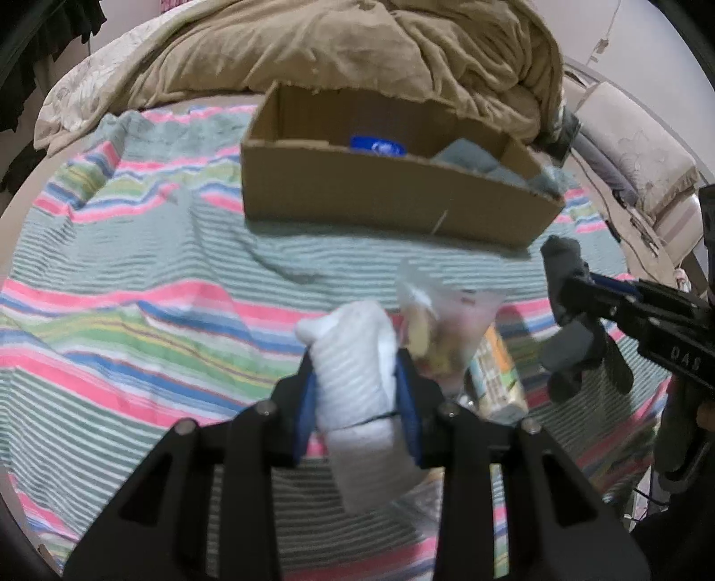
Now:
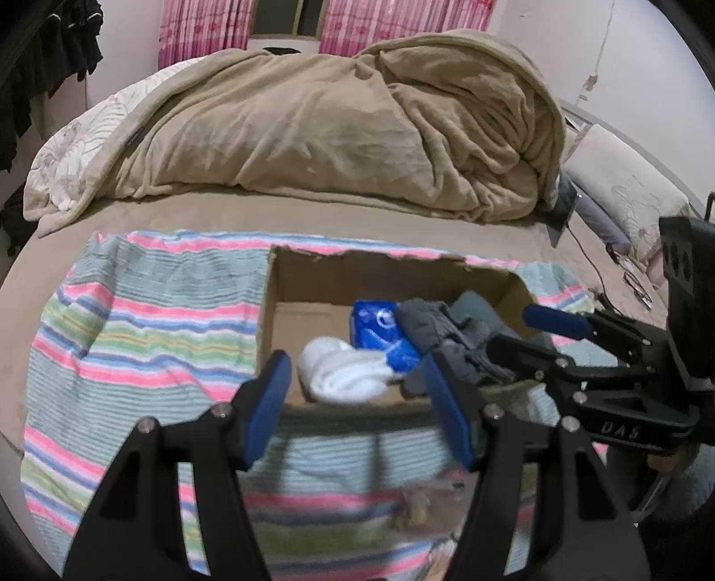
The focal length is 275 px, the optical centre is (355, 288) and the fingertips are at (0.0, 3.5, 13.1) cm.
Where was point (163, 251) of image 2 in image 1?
[173, 122]
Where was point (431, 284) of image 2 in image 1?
[424, 127]
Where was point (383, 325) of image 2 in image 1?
[378, 152]
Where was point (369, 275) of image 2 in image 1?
[364, 114]
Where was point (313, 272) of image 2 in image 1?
[312, 105]
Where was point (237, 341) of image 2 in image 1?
[232, 167]
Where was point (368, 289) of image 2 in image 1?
[363, 128]
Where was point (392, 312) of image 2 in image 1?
[386, 144]
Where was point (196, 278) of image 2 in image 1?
[201, 136]
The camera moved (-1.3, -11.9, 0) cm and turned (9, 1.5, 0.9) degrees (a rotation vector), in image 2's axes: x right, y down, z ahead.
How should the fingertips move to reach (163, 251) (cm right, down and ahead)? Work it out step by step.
In image 1: (173, 122)
Lens distortion: too large to triangulate
Estimated depth ≈ 25.5 cm
Right of the camera ≈ -21.8 cm
Down from the camera ≈ -4.2 cm
From the fingertips = (right, down, depth) - fingertips = (-21.8, -4.2, 25.5) - (0.0, 3.5, 13.1) = (-21.8, -7.7, 12.4) cm
Would the fingertips close on that exact spot? no
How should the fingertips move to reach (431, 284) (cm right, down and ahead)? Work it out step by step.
In image 1: (424, 127)
Lens distortion: too large to triangulate
Estimated depth ≈ 25.8 cm
Right of the camera ≈ 7.4 cm
Down from the camera ≈ -0.4 cm
From the fingertips = (right, down, depth) - fingertips = (7.4, -0.4, 25.8) - (0.0, 3.5, 13.1) = (7.4, -3.9, 12.7) cm
Would the fingertips close on that exact spot? no
